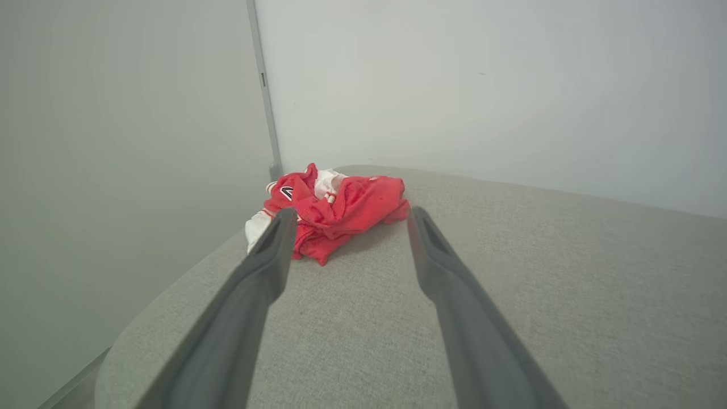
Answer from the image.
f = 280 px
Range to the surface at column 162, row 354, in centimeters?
24.4cm.
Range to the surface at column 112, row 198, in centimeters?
52.6cm.
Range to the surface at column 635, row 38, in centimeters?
45.5cm.
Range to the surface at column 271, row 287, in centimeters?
8.1cm.
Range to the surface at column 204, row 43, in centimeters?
63.4cm.
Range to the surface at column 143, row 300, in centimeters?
61.5cm.
